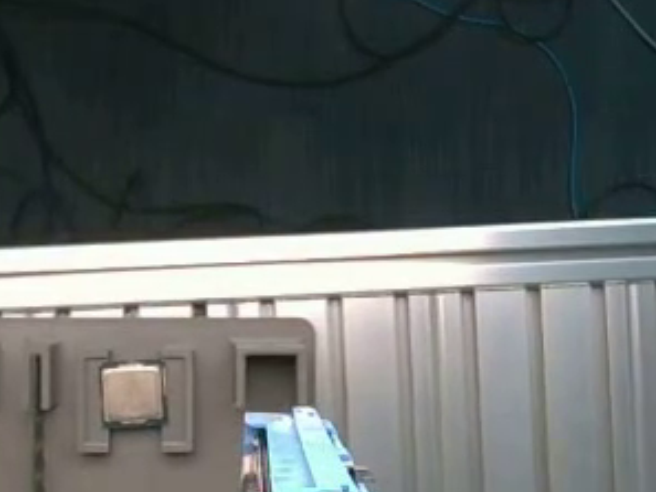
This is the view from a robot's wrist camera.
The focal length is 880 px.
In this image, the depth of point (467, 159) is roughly 1.386 m.
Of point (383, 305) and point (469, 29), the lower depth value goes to point (383, 305).
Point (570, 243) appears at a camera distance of 0.535 m.
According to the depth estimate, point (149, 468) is 0.487 m from the camera.
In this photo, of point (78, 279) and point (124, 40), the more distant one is point (124, 40).
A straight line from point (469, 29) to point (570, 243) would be 0.927 m long.
